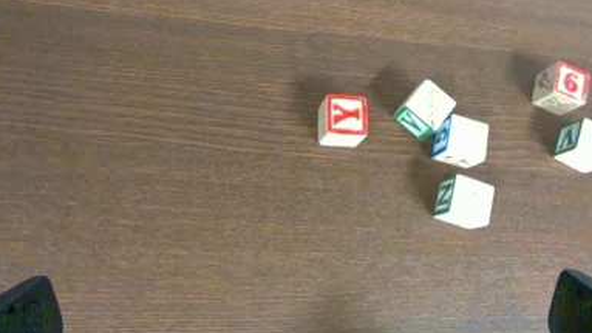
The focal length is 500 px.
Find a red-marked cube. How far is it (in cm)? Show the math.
Position in the image: (343, 110)
Edges: (319, 120), (367, 120)
Size in pixels = 367 - 319 = 48 px
Real size ≈ 3.5 cm
Distance from the camera = focal length · real size / size in pixels = 500 · 3.5 / 48 = 36.5 cm
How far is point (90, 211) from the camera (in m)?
0.34
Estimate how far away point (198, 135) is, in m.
0.37
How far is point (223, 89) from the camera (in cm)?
38.6
